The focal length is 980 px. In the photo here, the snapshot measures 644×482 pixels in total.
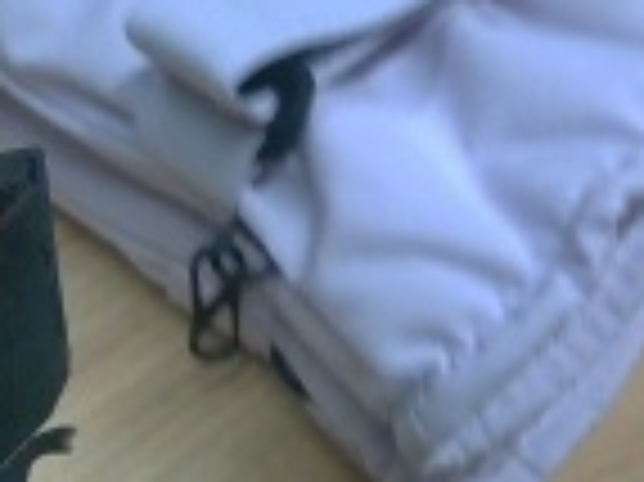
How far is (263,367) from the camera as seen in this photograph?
0.197 m

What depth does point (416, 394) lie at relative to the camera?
0.458ft

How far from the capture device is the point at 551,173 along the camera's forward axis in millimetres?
145

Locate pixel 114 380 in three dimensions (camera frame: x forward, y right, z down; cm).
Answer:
(19.4, -3.8, 2.6)

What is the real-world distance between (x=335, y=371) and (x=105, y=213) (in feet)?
0.224

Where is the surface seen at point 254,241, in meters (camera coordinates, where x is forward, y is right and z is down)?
(0.155, -0.010, 0.000)

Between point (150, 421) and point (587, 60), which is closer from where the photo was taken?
point (587, 60)

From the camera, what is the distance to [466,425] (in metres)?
0.143

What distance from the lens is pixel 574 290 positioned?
0.469 feet

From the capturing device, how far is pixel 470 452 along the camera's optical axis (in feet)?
0.484

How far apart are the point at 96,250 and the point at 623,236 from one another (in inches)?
4.61

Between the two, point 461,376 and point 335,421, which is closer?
point 461,376

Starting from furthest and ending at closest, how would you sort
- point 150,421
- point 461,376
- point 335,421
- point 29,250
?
point 150,421 > point 335,421 > point 461,376 > point 29,250

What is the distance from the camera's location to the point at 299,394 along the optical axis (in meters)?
0.174

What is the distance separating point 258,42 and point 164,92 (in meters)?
0.027

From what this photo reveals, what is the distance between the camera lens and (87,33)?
0.186 m

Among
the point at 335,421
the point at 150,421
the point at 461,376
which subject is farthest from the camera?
the point at 150,421

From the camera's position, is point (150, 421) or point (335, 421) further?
point (150, 421)

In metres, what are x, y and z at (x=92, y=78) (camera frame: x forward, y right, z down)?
(0.183, -0.041, -0.030)

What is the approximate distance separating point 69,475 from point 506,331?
84 millimetres

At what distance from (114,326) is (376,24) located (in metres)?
0.085

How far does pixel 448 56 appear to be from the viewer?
0.161 metres
